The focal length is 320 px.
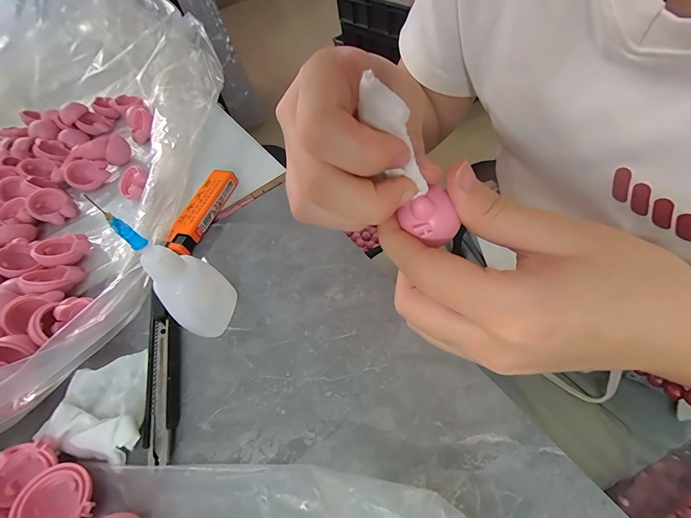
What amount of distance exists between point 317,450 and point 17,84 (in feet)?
1.946

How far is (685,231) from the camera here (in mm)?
177

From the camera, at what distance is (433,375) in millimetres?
163

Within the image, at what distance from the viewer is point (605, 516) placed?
12.4 cm

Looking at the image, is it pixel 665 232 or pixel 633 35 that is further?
pixel 665 232

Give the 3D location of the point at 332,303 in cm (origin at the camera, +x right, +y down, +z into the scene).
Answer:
(-0.8, 2.8, 19.6)

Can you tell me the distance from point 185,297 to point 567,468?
19.2 cm

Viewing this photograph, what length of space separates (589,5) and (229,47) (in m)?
1.774

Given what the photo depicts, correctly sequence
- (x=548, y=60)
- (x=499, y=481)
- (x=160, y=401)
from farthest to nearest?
1. (x=548, y=60)
2. (x=160, y=401)
3. (x=499, y=481)

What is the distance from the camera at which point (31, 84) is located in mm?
430

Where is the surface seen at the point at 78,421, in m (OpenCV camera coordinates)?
(-0.139, 0.085, 0.165)

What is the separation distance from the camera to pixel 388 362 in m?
0.171

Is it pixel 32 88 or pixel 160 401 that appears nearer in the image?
pixel 160 401

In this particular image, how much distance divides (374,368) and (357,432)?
31mm

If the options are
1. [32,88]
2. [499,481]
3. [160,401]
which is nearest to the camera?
[499,481]

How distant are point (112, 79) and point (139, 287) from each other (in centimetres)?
34.9

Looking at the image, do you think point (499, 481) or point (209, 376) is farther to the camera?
point (209, 376)

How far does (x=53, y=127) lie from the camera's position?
354 millimetres

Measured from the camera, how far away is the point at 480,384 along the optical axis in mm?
158

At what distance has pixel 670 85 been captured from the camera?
0.151 m

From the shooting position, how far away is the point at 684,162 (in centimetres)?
15.9

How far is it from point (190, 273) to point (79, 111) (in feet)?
1.044

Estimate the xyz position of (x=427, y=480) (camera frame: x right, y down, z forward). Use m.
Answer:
(0.036, 0.097, 0.139)
